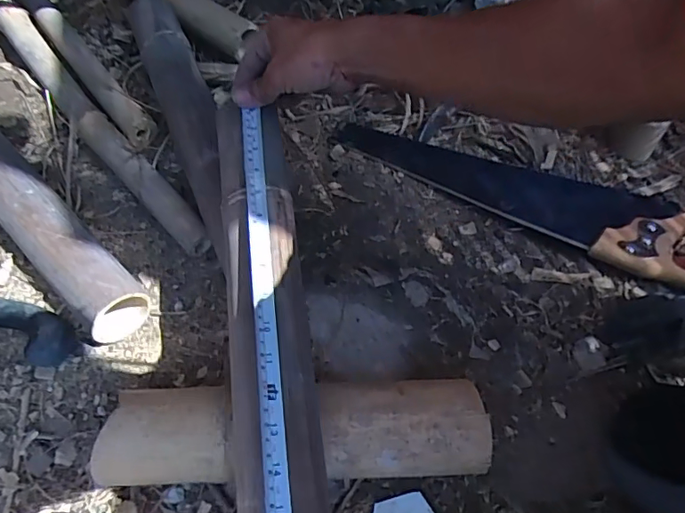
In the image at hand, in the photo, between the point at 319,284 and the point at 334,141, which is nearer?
the point at 319,284

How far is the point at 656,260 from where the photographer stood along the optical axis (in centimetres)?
61.4

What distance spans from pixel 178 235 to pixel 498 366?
381 millimetres

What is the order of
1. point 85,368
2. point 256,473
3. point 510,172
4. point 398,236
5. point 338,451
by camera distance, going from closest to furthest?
point 256,473 → point 338,451 → point 85,368 → point 398,236 → point 510,172

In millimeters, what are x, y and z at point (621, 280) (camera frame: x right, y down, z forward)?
(330, 29, 634)

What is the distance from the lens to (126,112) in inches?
26.49

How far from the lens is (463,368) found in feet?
1.758

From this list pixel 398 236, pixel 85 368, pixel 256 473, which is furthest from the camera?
pixel 398 236

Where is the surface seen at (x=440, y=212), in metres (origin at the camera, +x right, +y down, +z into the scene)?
(0.125, -0.056, 0.674)

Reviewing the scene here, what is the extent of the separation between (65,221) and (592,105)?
1.626 feet

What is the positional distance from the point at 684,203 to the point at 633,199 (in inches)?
2.94

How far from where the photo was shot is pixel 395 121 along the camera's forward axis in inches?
29.65

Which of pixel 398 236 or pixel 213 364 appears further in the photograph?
pixel 398 236

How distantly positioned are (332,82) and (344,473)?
1.100 feet

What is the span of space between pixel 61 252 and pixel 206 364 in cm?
18.2

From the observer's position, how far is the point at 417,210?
66.9 cm

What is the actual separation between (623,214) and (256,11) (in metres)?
0.613

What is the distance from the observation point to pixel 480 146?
29.11 inches

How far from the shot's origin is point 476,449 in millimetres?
429

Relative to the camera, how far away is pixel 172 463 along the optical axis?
0.417 metres

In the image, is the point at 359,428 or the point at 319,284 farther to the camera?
the point at 319,284

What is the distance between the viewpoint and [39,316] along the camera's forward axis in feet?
1.713

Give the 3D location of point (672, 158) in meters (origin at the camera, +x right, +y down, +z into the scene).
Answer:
(0.470, -0.139, 0.765)
